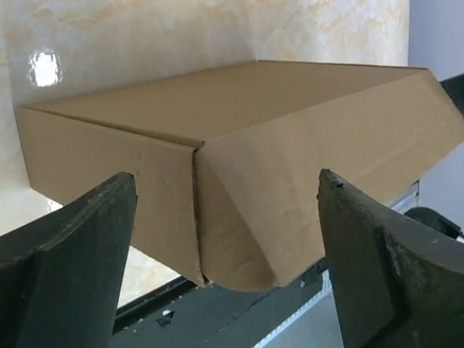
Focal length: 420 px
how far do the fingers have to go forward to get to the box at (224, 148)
1.4cm
